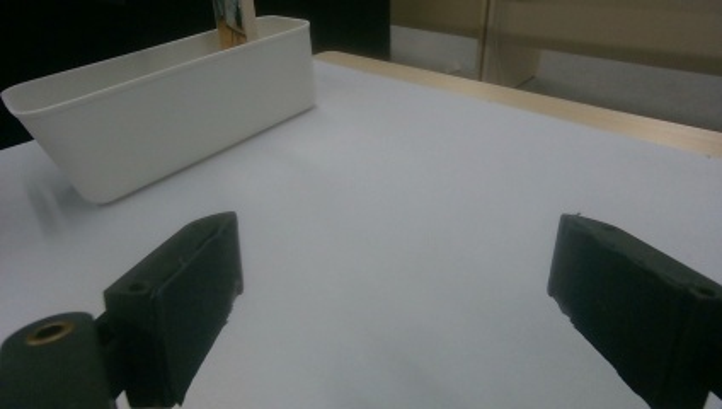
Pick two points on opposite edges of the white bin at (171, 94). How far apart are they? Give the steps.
Real size ~ 25.8 cm
Edge pixels: (45, 151), (308, 38)
Size in pixels = sqrt((308 - 45)**2 + (151 - 38)**2) = 286 px
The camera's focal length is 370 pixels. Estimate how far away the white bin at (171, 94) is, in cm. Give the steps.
Depth = focal length * real size / size in pixels = 370 * 25.8 / 286 = 33.4 cm
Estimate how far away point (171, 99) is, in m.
0.326
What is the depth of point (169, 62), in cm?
39.9
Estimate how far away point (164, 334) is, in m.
0.061
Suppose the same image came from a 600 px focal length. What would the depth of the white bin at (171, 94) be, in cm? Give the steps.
Depth = focal length * real size / size in pixels = 600 * 25.8 / 286 = 54.1 cm
